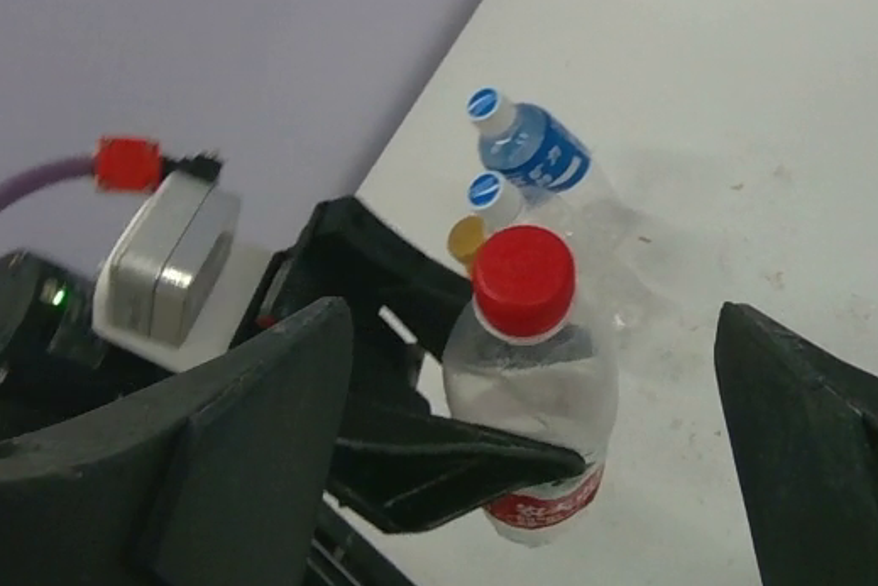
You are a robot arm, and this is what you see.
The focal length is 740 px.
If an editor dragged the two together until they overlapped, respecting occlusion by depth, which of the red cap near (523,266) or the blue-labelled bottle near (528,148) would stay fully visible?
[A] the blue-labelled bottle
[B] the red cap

[B] the red cap

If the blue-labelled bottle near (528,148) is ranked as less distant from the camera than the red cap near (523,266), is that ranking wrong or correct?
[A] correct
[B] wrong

[B] wrong

